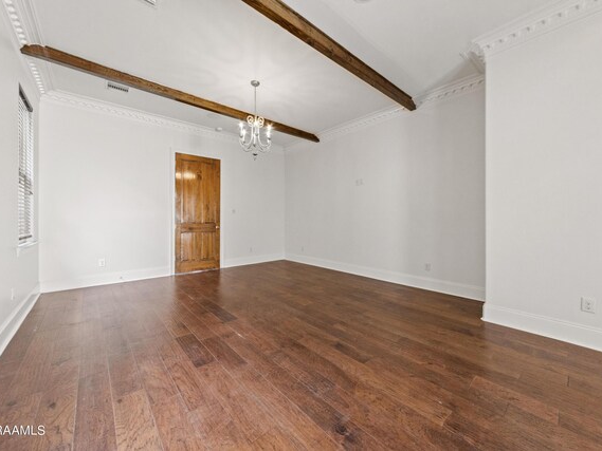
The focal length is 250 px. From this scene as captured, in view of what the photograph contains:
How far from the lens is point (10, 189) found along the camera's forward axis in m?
2.26

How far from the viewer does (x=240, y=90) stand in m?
3.71

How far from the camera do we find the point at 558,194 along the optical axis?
249cm

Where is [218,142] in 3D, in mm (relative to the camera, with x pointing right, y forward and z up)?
(-1864, 5549, 1867)

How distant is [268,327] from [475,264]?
3.00 m

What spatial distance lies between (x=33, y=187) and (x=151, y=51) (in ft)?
8.22

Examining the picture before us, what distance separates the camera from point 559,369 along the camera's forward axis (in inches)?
78.6

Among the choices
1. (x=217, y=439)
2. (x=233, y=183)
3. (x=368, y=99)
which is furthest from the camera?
(x=233, y=183)

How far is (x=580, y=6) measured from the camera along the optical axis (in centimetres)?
237

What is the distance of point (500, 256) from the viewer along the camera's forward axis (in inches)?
111

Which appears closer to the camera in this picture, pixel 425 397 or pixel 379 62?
pixel 425 397

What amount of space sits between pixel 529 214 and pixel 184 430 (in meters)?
3.40

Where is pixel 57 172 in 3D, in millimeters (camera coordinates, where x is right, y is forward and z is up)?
(-3750, 3700, 813)

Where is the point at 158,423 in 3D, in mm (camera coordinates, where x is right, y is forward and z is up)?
(-785, 1342, -1080)

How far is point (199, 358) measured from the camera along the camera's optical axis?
1979mm

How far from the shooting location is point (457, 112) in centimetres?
379

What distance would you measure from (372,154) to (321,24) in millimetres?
2716

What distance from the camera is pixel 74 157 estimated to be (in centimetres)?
384

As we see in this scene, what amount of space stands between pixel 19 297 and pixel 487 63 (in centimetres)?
573

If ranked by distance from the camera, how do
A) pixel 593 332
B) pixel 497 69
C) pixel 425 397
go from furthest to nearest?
pixel 497 69 → pixel 593 332 → pixel 425 397

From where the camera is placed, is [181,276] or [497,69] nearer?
[497,69]

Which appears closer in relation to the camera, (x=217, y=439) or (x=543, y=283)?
(x=217, y=439)

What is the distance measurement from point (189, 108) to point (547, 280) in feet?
17.4
